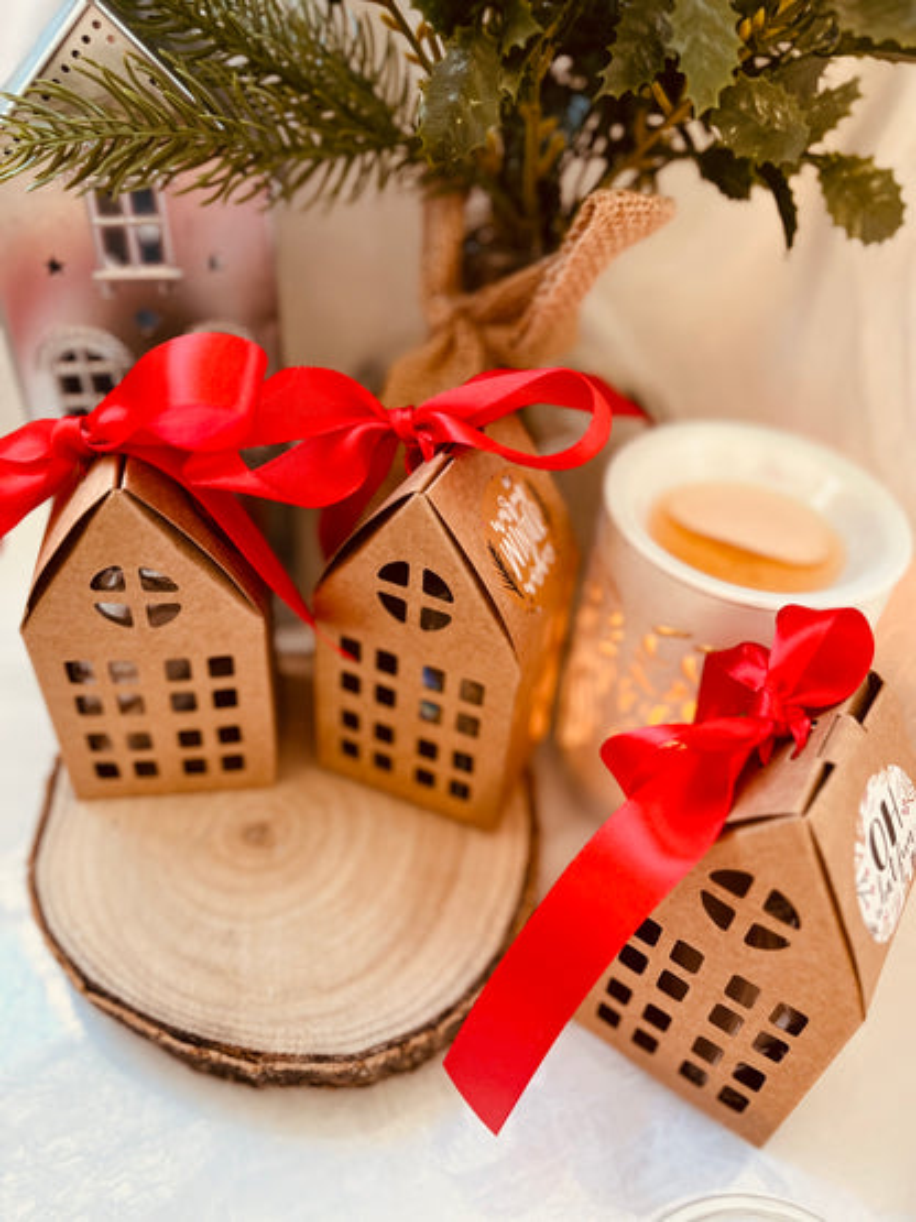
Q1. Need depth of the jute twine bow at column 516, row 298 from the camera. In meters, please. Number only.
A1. 0.504

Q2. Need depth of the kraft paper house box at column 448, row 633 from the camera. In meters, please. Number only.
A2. 0.483

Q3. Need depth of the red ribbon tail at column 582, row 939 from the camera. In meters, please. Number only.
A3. 0.445

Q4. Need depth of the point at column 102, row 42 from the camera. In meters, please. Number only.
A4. 0.450

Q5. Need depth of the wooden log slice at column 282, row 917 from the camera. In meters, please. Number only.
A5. 0.509

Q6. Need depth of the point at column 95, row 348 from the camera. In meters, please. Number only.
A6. 0.514

